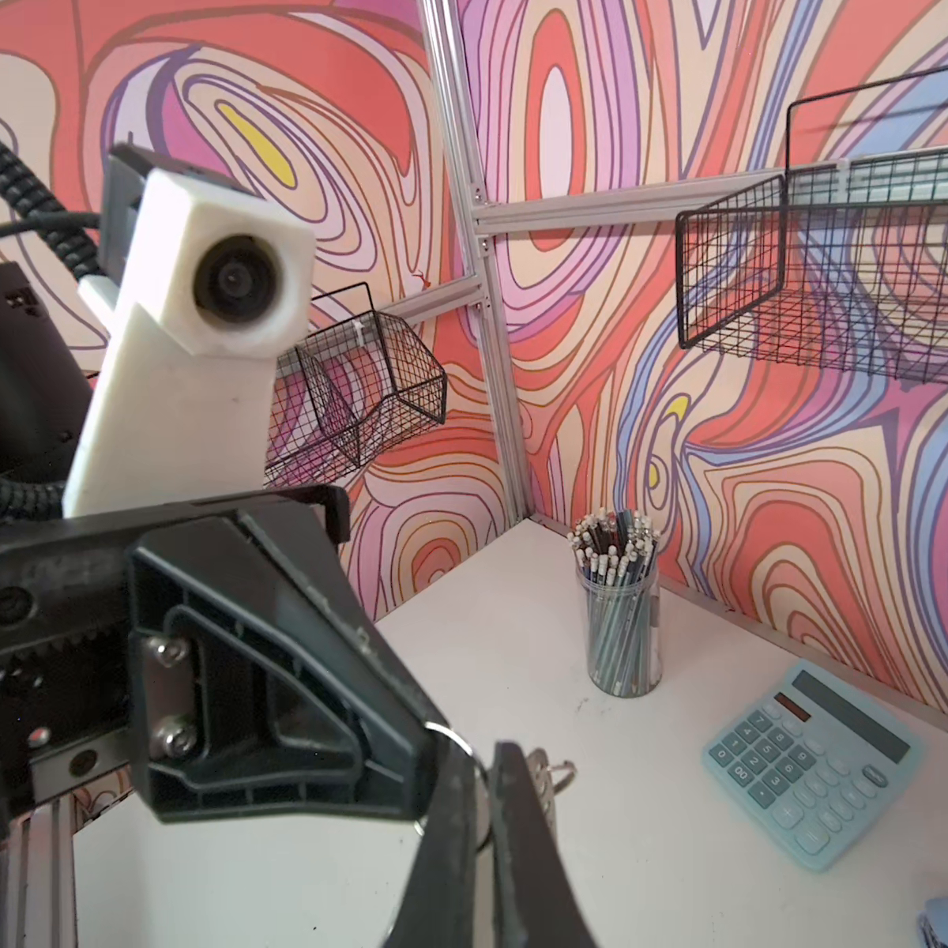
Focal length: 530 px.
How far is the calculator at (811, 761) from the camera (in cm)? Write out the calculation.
True span ≈ 15.6 cm
Edges: (755, 821), (871, 699)
Span in pixels = √((871 - 755)² + (821 - 699)²) = 168 px
Depth = focal length × true span / span in pixels = 530 × 15.6 / 168 = 49.2 cm
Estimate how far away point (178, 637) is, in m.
0.124
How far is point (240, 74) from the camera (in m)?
0.561
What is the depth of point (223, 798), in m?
0.124
